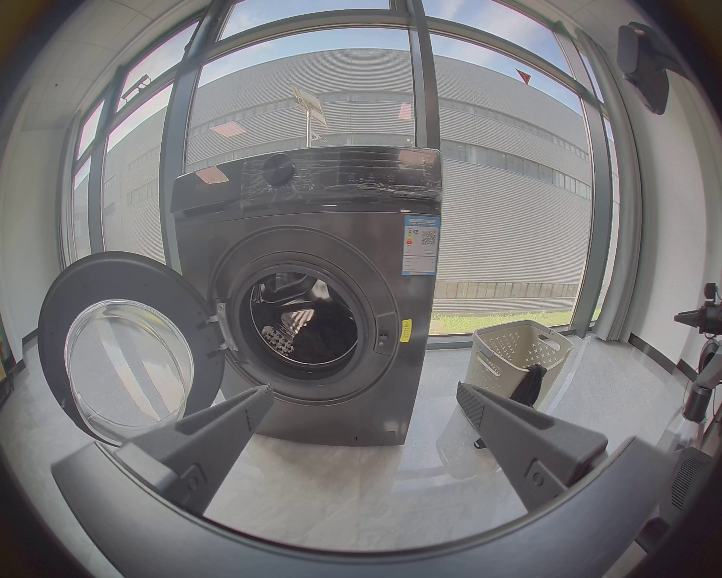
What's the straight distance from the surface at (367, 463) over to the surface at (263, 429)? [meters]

0.370

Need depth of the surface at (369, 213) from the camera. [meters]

0.333

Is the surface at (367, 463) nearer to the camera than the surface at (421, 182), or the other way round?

surface at (421, 182)

